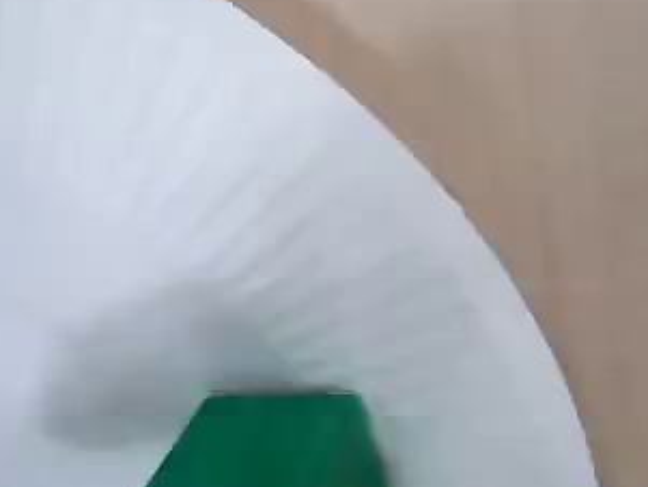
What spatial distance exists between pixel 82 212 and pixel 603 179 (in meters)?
0.07

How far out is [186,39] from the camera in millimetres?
81

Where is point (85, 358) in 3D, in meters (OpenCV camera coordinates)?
(-0.034, 0.016, 0.102)

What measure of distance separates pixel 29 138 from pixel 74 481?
0.05 meters

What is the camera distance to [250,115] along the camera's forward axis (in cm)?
8.5

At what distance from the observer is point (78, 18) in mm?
80

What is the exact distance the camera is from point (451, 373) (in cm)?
10.0

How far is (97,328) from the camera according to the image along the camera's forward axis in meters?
0.10

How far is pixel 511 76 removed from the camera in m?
0.09

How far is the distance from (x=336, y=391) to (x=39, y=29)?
2.34 inches

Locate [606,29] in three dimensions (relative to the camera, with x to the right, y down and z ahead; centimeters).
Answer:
(3.2, -2.4, 9.3)

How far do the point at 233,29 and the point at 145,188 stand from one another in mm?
22

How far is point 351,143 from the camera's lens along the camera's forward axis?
8.7 centimetres

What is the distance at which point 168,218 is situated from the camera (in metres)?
0.09

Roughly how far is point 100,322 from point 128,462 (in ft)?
0.08

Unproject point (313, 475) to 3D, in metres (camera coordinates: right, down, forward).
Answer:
(-0.001, 0.027, 0.089)

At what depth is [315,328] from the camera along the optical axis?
3.87 inches

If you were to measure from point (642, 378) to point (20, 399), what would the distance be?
87mm
